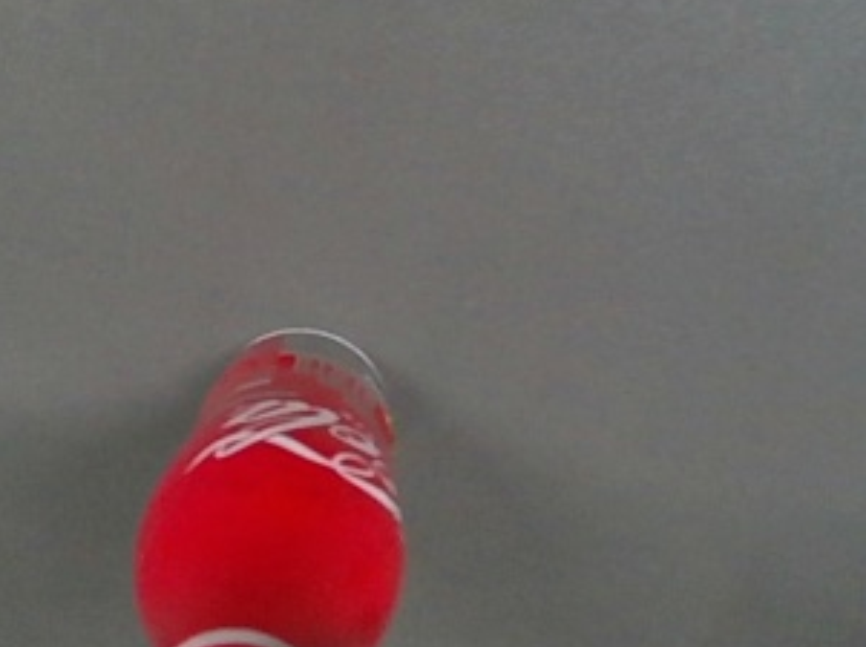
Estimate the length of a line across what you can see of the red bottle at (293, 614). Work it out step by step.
Actual size ≈ 4.5 cm
Endpoints: (138, 601), (387, 623)
Apparent size = sqrt((387 - 138)^2 + (623 - 601)^2) = 250 px
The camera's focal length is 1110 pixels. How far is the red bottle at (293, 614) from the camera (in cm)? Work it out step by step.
Distance = focal length * actual size / apparent size = 1110 * 4.5 / 250 = 20.0 cm
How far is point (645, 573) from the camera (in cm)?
32.9
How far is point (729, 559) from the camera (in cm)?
32.8
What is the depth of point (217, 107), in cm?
30.7
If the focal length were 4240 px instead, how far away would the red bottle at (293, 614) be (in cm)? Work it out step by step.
Distance = focal length * actual size / apparent size = 4240 * 4.5 / 250 = 76.3 cm
